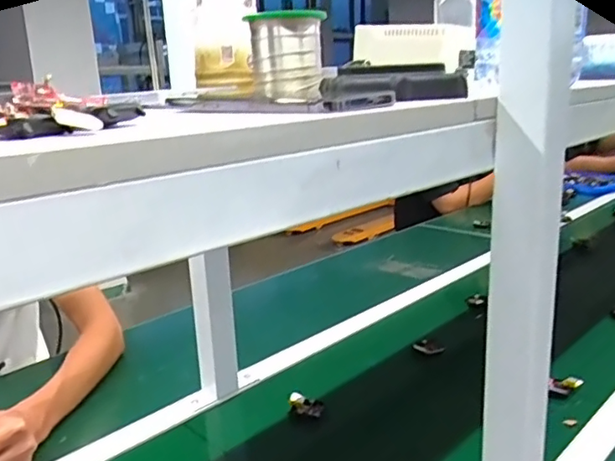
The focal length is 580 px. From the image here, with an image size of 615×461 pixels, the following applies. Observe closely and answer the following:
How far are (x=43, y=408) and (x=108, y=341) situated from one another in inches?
7.45

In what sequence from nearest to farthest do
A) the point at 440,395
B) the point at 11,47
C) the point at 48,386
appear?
1. the point at 48,386
2. the point at 440,395
3. the point at 11,47

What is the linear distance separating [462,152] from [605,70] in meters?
0.475

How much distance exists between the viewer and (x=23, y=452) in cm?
62.7

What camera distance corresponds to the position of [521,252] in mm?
454

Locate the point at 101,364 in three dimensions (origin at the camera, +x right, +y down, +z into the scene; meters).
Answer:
(-0.305, 0.198, 0.860)

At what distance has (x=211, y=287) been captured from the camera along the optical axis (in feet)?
2.513

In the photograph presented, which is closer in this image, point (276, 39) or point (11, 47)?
point (276, 39)

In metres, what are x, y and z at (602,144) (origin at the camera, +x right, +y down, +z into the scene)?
(1.080, -0.314, 2.123)

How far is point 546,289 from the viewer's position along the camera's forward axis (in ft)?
1.526

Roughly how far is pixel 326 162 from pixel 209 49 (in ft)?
0.936

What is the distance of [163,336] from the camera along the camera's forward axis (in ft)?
3.132

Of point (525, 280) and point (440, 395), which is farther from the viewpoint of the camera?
point (440, 395)

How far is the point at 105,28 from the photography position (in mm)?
2505

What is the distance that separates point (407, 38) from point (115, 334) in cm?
62.3

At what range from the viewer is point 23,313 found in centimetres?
97.9

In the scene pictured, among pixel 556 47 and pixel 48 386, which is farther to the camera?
pixel 48 386

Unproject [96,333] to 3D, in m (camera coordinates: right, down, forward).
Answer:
(-0.322, 0.157, 0.886)

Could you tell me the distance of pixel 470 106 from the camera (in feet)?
1.382

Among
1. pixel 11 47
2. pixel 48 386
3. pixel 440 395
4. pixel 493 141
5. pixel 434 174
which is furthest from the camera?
pixel 11 47

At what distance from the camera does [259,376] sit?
0.847 metres

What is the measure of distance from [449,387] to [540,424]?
0.403 meters

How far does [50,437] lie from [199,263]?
0.285 m
